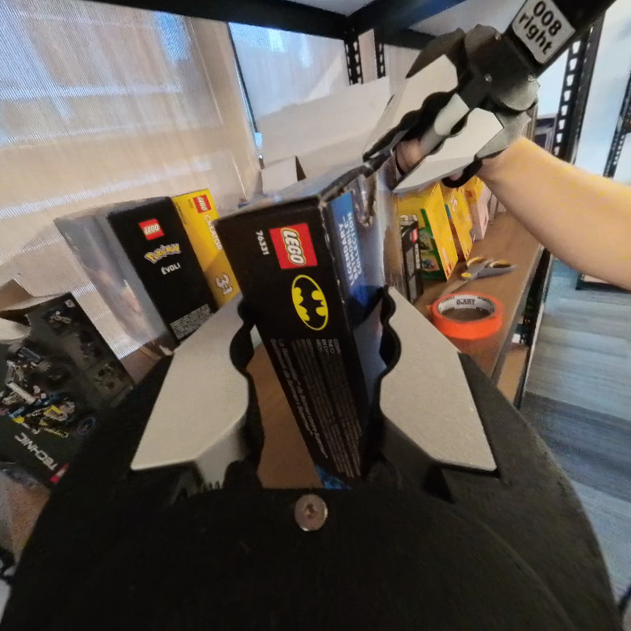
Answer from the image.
### How much distance separates the camera from the point at <359, 218>? Measure in millimetres.
About 115mm

### Check: the point at <161, 144> nearer than 1000mm to camera? (yes/no)
Yes

### does the point at <246, 51> exceed 410mm in distance from the camera
(yes/no)
Yes

### Which would the camera see as farther away: the point at <525, 161> or the point at <544, 593>?
The point at <525, 161>

### The point at <621, 539> nearer to the lens than the point at <156, 99>? (yes/no)
No

